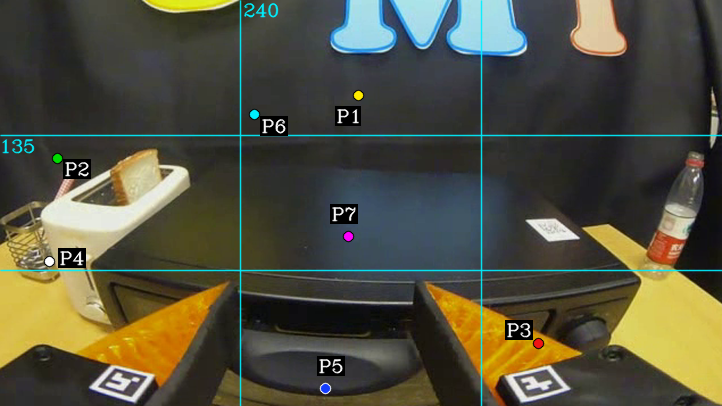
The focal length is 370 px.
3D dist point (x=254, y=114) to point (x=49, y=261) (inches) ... 16.8
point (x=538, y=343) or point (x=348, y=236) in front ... point (x=538, y=343)
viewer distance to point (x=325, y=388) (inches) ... 5.6
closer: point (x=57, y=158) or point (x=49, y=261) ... point (x=49, y=261)
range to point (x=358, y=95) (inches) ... 23.2
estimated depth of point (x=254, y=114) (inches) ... 23.0
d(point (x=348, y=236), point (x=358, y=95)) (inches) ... 16.5
